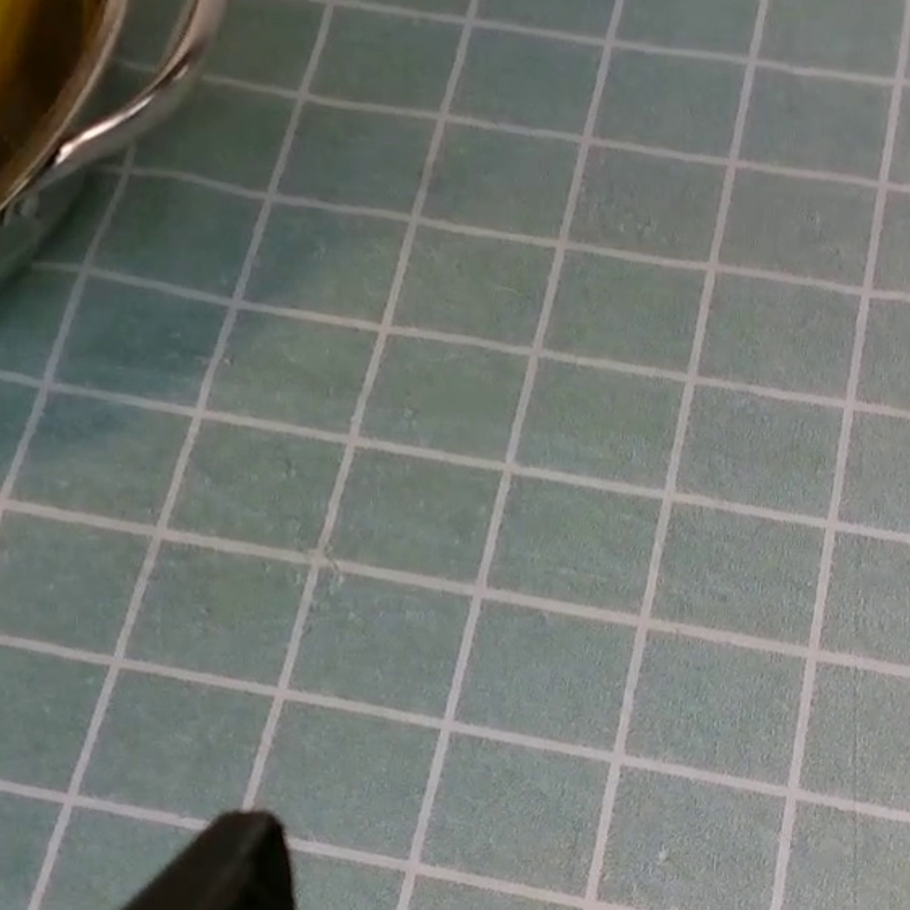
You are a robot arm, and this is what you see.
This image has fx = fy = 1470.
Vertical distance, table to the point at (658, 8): 0.000 m
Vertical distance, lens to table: 0.399 m
